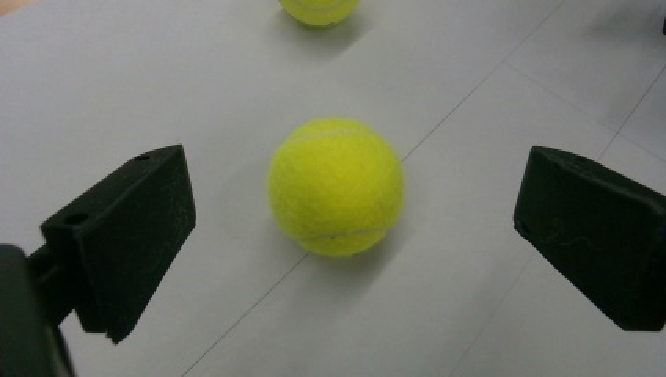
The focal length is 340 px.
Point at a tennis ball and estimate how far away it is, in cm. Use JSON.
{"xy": [336, 170], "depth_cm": 13.8}
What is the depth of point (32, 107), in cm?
22.2
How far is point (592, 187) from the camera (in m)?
0.069
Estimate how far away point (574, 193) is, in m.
0.074
